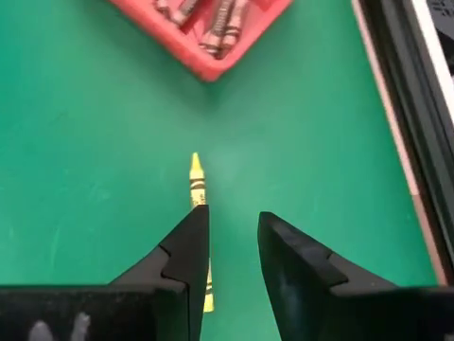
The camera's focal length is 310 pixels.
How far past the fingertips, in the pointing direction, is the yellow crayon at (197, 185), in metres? I'd say 0.079 m.
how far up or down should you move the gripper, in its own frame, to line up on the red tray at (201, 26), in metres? Move the gripper 0.074 m up.
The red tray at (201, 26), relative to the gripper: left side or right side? The red tray at (201, 26)? left.
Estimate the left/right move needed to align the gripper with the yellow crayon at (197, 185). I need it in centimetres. From here, 1.7 cm to the left.
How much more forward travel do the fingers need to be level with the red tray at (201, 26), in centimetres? Around 11.8 cm to go.
